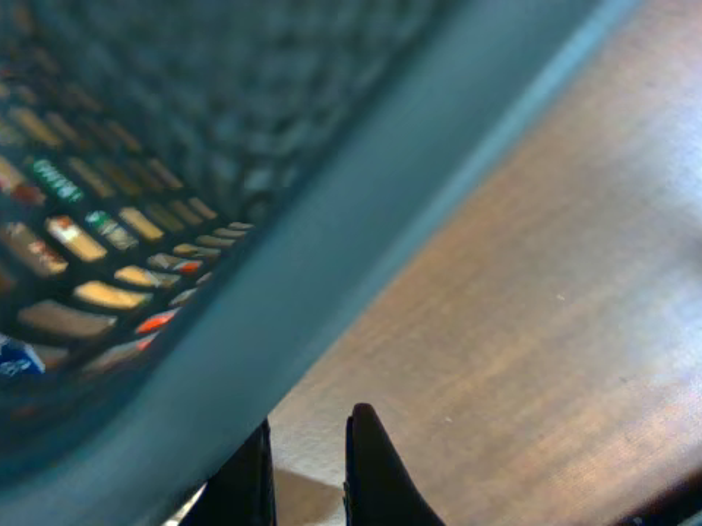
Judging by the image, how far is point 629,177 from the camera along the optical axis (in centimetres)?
31.5

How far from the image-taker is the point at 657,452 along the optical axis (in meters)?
0.336

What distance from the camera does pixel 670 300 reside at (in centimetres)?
32.2

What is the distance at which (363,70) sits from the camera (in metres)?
0.300

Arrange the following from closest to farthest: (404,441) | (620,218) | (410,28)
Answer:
(410,28) < (620,218) < (404,441)

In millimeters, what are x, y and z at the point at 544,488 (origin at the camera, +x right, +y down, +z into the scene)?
(141, 165, 346)

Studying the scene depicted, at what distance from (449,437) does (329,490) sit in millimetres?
101

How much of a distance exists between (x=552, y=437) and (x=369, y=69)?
284 millimetres

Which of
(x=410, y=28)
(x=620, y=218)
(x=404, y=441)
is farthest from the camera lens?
(x=404, y=441)

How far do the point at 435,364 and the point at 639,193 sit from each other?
17.8 cm

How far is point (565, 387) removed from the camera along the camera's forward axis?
1.103ft

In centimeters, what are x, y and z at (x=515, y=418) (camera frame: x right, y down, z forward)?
(11.8, 11.2, 34.2)

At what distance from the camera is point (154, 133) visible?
31.7 centimetres

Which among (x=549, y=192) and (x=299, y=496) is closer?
(x=549, y=192)

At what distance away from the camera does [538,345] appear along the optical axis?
0.334 m

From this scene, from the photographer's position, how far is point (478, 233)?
328 millimetres

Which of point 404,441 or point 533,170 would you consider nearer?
point 533,170

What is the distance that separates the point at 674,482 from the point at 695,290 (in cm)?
13.9

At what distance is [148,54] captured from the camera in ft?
1.000

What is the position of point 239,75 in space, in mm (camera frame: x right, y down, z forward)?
(-73, -122, 305)

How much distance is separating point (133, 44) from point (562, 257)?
317 mm

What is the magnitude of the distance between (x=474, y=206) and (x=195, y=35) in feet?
0.703
